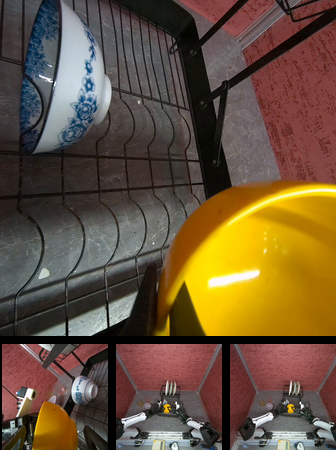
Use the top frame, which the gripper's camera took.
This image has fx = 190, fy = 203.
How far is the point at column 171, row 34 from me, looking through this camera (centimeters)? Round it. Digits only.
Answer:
36
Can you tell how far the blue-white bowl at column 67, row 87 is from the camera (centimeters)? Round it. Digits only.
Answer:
12
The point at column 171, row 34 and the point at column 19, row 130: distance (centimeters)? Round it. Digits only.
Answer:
30
